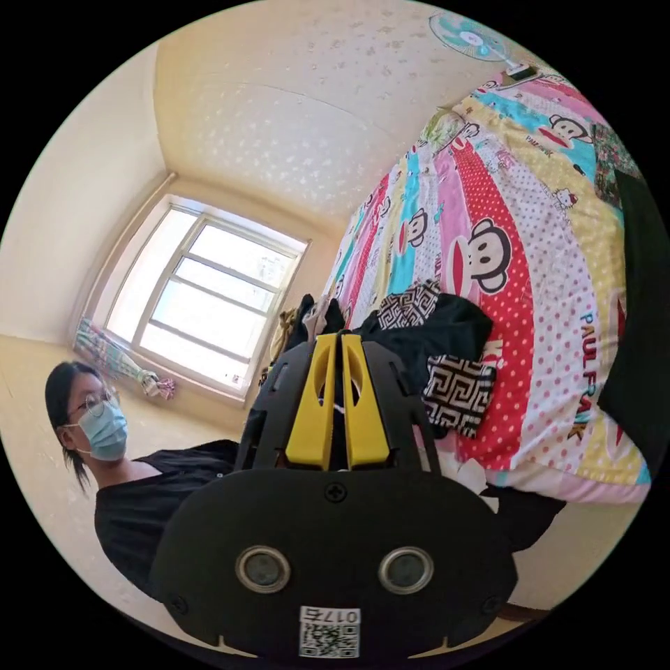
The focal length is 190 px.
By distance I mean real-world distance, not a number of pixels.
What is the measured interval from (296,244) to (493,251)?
2.508m

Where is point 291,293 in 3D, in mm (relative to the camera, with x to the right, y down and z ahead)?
(-516, -581, 2279)

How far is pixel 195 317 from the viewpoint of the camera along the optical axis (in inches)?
84.13

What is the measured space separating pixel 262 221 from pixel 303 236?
615 millimetres

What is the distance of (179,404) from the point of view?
1.835 metres

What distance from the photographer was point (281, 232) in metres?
2.315

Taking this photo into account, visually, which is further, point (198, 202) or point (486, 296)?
point (198, 202)

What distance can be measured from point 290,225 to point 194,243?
4.715 feet

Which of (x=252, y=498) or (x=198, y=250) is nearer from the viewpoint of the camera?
(x=252, y=498)

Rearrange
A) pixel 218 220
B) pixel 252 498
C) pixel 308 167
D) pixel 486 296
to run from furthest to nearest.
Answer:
pixel 218 220, pixel 308 167, pixel 486 296, pixel 252 498

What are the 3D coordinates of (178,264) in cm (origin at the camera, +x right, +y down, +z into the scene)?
(-217.5, -108.0, 208.3)

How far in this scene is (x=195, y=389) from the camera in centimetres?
193.0

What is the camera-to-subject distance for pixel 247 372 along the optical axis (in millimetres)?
2207

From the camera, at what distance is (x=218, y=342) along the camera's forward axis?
86.76 inches

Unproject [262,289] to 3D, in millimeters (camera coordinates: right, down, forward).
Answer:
(-935, -676, 2405)

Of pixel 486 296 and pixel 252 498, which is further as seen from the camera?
pixel 486 296

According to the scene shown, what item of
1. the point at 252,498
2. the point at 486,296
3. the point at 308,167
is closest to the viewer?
the point at 252,498

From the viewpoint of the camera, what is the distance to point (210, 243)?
88.22 inches

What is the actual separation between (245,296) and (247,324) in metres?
0.380

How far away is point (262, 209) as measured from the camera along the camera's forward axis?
2.254 metres

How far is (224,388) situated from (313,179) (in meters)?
2.641

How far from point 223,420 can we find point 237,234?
2.504 m

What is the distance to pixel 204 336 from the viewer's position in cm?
215.4
